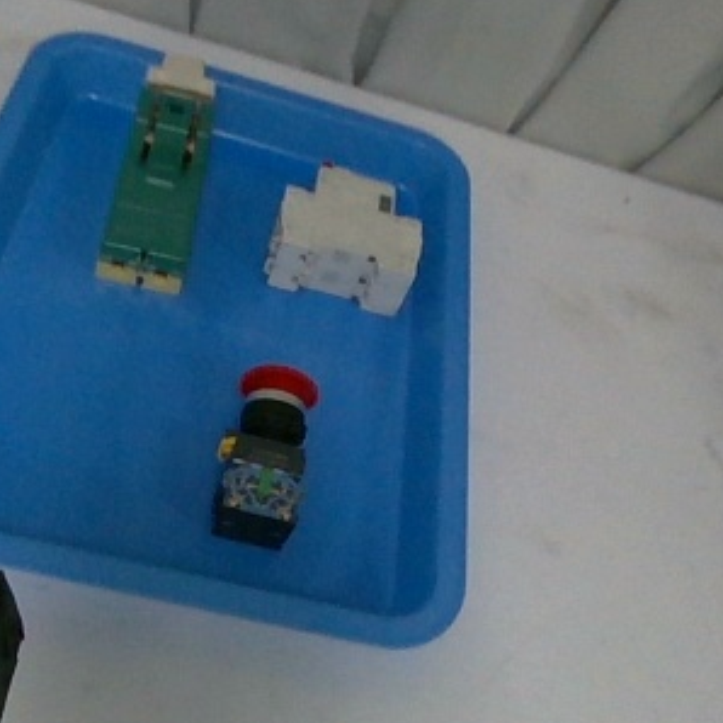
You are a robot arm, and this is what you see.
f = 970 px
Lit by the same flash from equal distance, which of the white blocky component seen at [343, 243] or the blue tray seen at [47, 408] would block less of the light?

the white blocky component

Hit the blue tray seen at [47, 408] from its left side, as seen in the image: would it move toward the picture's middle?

yes

